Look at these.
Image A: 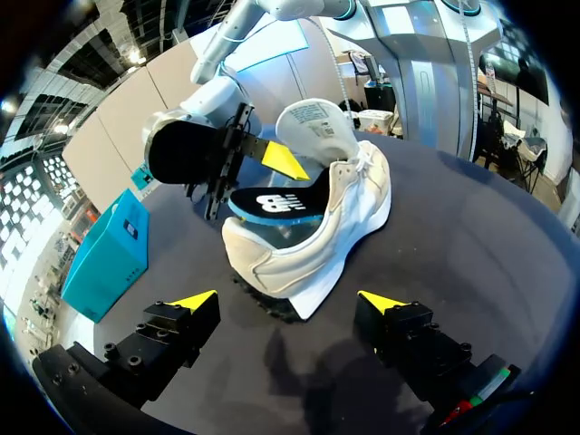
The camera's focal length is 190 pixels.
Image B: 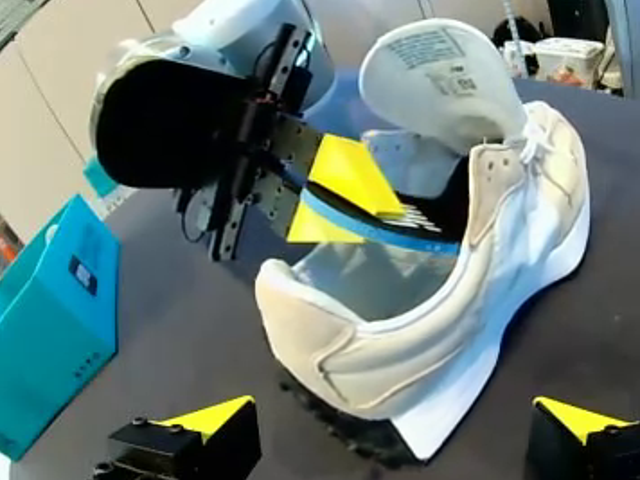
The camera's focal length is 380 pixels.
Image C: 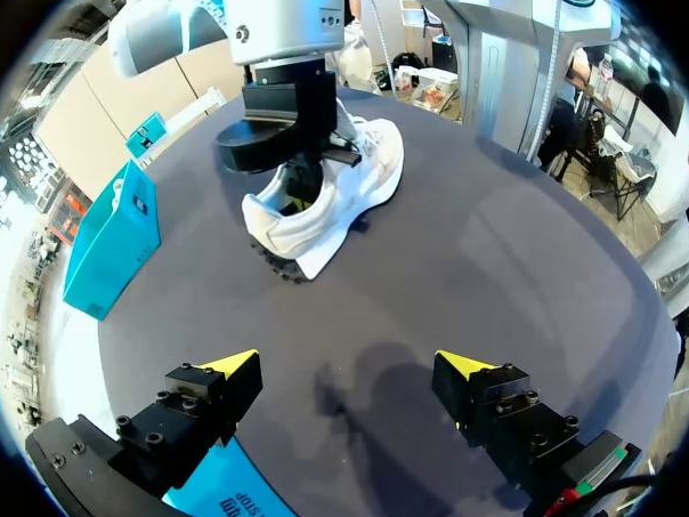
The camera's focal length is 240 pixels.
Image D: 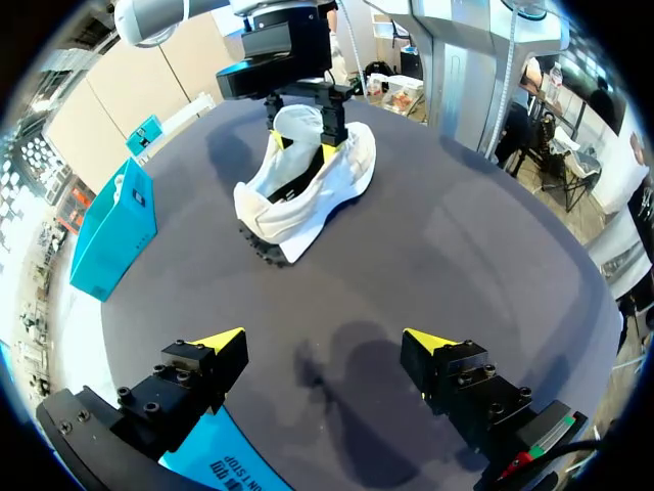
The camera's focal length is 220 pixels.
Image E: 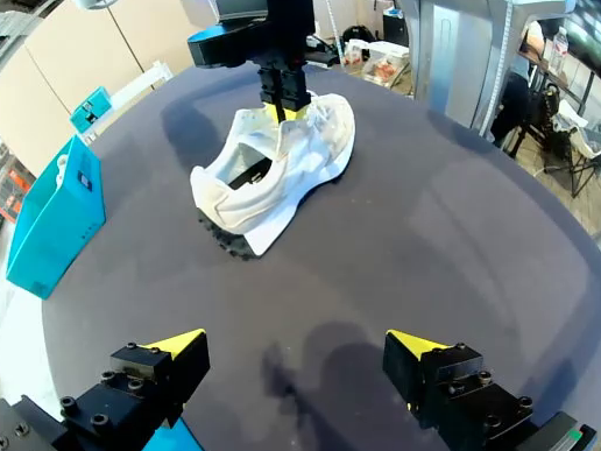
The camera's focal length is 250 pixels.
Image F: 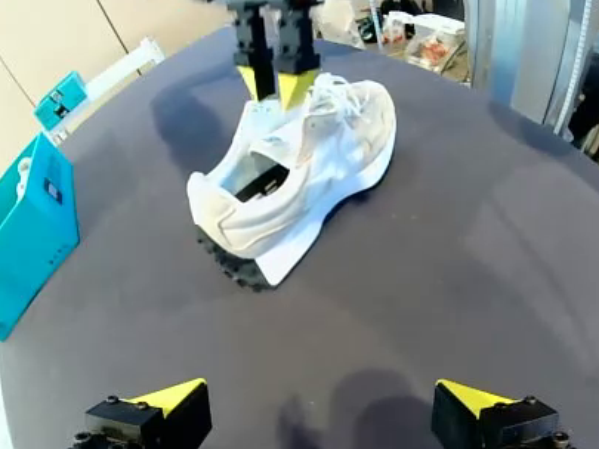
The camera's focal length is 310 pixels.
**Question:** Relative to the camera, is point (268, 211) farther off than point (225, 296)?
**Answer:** no

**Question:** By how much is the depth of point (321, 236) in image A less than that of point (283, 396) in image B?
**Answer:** 9.4 centimeters

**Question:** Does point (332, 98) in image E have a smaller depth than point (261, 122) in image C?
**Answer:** no

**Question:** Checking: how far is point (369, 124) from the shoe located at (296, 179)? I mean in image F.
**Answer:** 12.1 centimeters

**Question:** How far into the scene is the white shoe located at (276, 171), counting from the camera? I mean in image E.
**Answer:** 25.3 centimeters

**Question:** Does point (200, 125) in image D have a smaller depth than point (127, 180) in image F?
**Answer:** no

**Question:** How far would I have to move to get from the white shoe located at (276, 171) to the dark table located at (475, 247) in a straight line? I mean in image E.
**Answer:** 25.8 centimeters

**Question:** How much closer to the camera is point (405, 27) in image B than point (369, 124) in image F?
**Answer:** 16.6 centimeters

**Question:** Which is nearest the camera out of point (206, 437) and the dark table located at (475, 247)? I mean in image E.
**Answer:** point (206, 437)

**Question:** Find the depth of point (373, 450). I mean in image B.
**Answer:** 18.9 centimeters

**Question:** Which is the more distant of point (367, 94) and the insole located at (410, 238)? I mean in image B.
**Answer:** point (367, 94)

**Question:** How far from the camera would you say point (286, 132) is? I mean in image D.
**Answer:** 25.5 centimeters

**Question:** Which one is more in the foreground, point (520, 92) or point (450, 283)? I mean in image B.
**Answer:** point (450, 283)

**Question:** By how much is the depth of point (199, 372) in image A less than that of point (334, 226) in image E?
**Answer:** 13.8 centimeters

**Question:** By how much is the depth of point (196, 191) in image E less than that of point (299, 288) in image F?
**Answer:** 6.1 centimeters

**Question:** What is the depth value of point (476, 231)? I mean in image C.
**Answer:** 28.7 centimeters

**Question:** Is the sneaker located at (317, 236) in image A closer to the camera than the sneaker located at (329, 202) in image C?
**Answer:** yes

